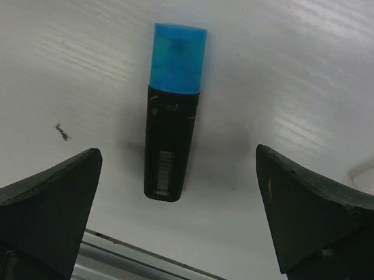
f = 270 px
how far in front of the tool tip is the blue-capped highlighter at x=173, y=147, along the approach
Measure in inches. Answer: 0.2in more.
